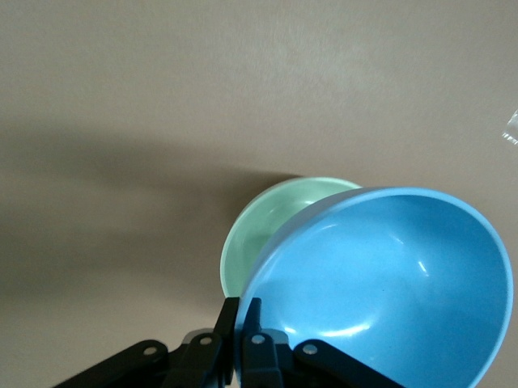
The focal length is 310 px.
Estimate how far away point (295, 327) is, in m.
0.162
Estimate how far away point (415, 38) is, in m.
0.244
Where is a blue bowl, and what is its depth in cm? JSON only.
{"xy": [394, 275], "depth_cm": 15.7}
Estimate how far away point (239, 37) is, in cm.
22.7
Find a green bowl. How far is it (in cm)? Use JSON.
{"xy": [278, 204], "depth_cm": 23.3}
